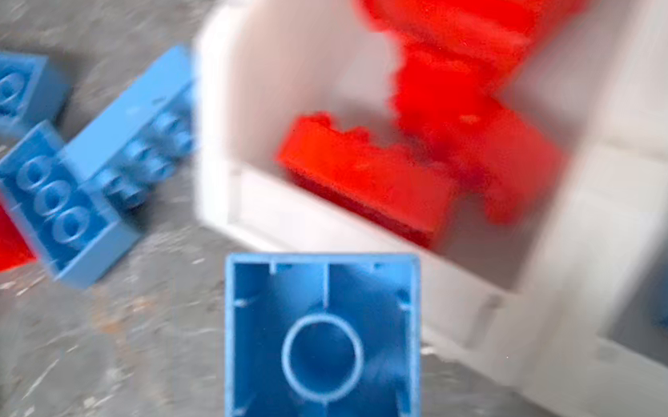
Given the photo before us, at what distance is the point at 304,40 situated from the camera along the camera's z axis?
0.19m

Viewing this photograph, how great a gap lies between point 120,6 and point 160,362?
17.5 cm

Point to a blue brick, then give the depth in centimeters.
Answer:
[321, 390], 8.3 centimeters

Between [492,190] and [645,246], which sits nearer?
[645,246]

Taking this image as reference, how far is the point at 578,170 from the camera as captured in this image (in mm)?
127

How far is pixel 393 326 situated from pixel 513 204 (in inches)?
4.10

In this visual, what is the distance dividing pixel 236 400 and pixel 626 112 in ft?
0.35

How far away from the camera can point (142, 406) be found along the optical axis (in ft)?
0.69

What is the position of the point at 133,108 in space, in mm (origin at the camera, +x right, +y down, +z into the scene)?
(-82, -38, 217)

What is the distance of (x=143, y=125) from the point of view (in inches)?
8.43

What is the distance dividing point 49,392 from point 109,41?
16.0cm

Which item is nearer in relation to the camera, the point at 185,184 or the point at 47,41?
the point at 185,184

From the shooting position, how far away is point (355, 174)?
185 millimetres

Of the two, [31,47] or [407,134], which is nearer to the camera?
[407,134]

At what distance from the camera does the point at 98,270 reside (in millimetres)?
222

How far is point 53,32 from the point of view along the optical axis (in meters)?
0.28

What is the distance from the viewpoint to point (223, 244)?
0.739 feet

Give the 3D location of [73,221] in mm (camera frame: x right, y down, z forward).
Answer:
(-109, 5, 222)
